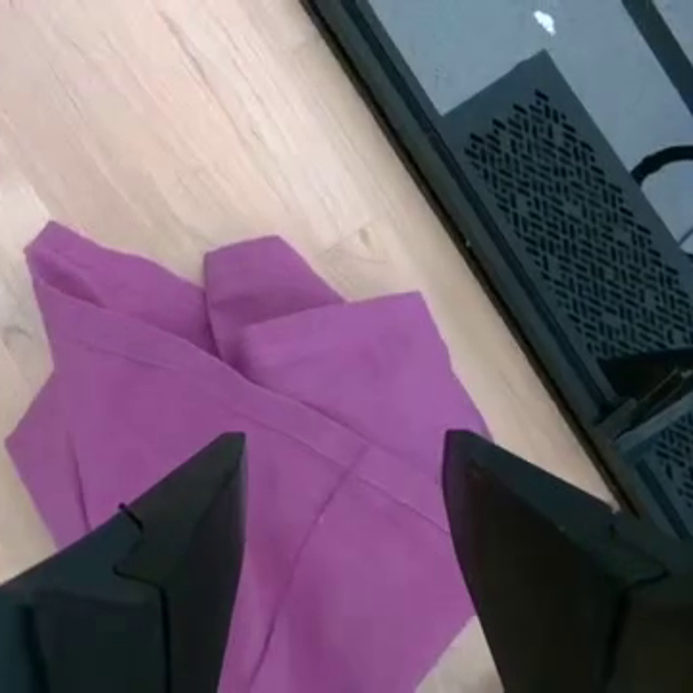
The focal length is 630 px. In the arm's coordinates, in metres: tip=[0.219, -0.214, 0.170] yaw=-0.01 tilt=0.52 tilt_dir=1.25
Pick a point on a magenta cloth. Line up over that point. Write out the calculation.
Magenta cloth: at (249, 355)
Where the gripper would land: (241, 444)
Error right in the picture: about 0.000 m
Error up in the picture: about 0.036 m
Picture right, in the arm's axes = (cos(yaw), sin(yaw)) = (cos(-0.01), sin(-0.01)) = (1.000, -0.010)
Picture up, in the arm's axes = (-sin(yaw), cos(yaw)) = (0.010, 1.000)
Move = error right * picture right + error up * picture up = 0.000 * (1.000, -0.010) + 0.036 * (0.010, 1.000) = (0.000, 0.036) m
Target = tip + move = (0.219, -0.214) + (0.000, 0.036) = (0.219, -0.178) m
Distance to move = sqrt(0.000^2 + 0.036^2) = 0.036 m
Lined up before the move (within 0.02 m)? 0.036 >= 0.02, so no
